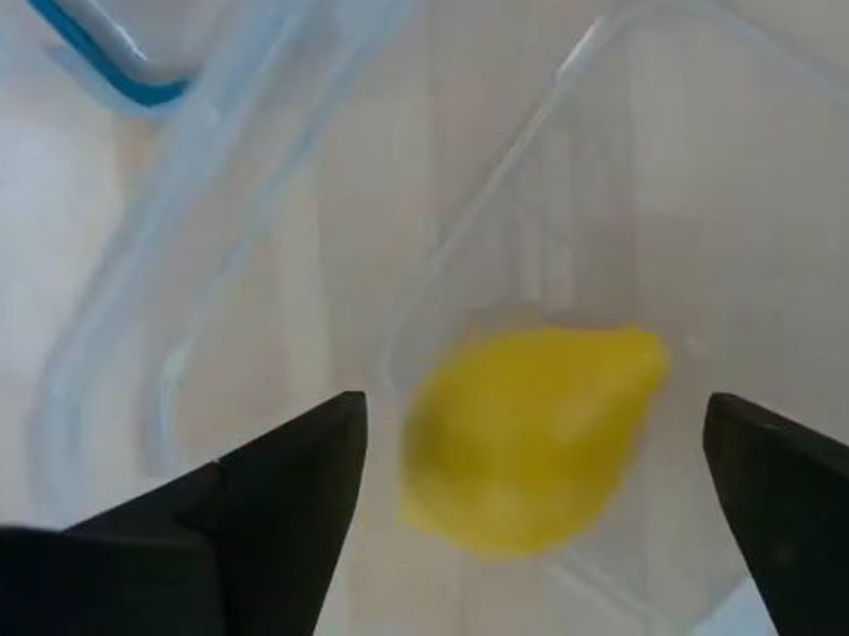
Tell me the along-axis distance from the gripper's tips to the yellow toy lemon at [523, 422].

0.011 m.

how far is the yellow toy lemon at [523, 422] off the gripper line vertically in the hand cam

Down by 0.007 m.

